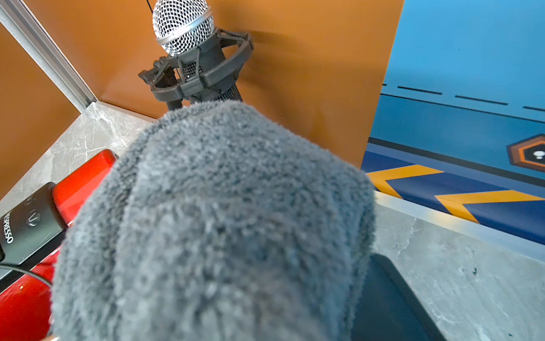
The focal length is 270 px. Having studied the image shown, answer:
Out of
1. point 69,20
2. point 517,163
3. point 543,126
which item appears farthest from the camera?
point 69,20

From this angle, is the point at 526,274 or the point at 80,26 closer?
the point at 526,274

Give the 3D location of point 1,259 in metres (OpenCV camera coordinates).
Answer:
(-0.198, 0.062, 0.172)

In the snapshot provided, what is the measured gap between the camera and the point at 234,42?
22.3 cm

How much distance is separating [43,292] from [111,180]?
200 mm

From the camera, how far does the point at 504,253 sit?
35.4 cm

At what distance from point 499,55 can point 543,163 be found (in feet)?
0.40

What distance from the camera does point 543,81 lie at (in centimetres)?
23.8

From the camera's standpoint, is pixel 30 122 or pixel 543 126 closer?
pixel 543 126

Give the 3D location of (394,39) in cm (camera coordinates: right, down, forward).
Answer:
(10.0, -10.3, 24.8)

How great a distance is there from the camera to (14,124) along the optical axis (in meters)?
0.48

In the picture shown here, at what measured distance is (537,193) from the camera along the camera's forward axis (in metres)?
0.32

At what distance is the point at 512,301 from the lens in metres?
0.33

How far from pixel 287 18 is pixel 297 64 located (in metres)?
0.05

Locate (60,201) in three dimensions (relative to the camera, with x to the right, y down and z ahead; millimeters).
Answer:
(-170, 24, 195)

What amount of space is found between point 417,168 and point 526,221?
0.12 meters

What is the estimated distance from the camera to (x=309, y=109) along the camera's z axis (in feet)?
1.15

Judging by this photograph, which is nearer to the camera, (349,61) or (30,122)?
(349,61)

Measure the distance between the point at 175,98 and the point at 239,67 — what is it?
56 millimetres

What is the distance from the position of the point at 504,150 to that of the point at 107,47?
0.54 m

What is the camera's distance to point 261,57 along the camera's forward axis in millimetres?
314

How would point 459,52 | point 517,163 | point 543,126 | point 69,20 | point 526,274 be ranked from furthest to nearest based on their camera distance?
point 69,20 → point 526,274 → point 517,163 → point 543,126 → point 459,52

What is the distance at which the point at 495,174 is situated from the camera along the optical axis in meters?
0.32
